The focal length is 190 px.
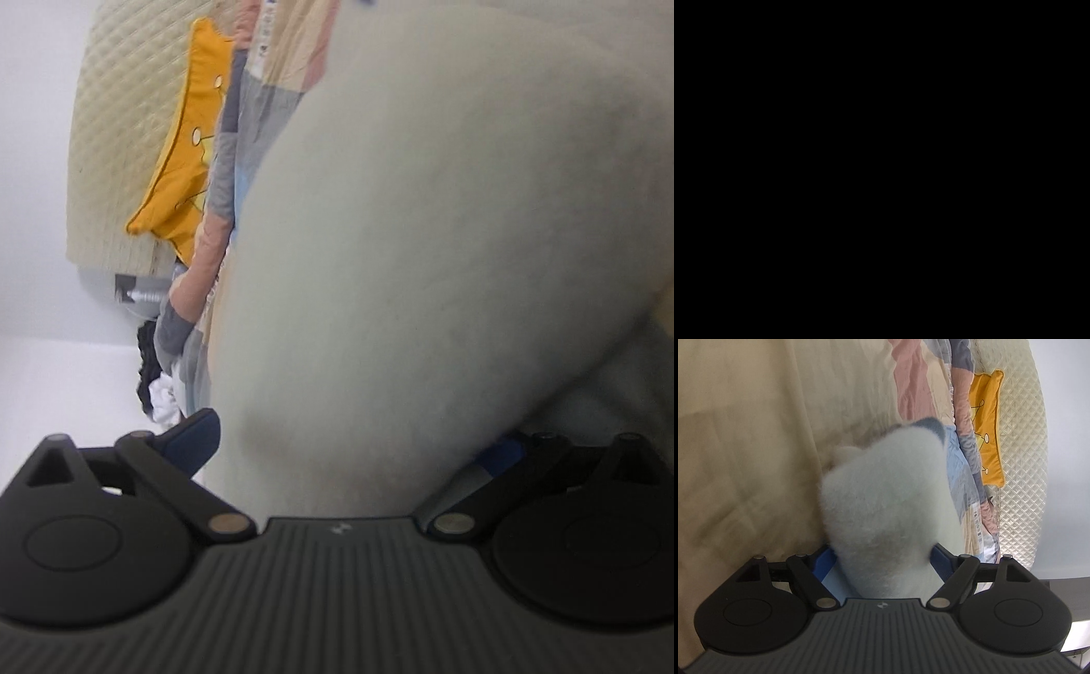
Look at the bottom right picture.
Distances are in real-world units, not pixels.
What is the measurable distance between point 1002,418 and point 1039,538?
35.00 inches

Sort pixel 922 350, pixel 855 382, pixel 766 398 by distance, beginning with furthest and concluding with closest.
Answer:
pixel 922 350
pixel 855 382
pixel 766 398

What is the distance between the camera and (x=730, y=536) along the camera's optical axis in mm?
80

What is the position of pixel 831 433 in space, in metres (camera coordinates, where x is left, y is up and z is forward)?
(0.043, 0.056, 0.149)

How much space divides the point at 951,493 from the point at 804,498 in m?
0.463

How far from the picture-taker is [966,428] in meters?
0.604

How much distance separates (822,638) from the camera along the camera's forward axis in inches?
1.68

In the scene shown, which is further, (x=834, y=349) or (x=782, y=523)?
(x=834, y=349)

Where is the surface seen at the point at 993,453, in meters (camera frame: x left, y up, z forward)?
(-0.568, 0.245, 0.863)

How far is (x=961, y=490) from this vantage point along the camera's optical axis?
62.7 cm

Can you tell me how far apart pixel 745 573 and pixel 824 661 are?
0.217ft

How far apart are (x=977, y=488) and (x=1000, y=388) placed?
56.8cm

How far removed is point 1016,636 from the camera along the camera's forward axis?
36mm

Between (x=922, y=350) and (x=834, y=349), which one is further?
(x=922, y=350)

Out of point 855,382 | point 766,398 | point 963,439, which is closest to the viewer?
point 766,398

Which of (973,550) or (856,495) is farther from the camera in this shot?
(973,550)

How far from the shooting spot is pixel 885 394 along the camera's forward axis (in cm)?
22.2

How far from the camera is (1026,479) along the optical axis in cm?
93.8

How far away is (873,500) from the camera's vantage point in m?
0.111

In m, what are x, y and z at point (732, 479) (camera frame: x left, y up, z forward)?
(0.083, 0.012, 0.082)

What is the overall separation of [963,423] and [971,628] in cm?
67.4

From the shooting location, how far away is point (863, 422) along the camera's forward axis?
185 millimetres

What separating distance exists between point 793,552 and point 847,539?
0.042 m
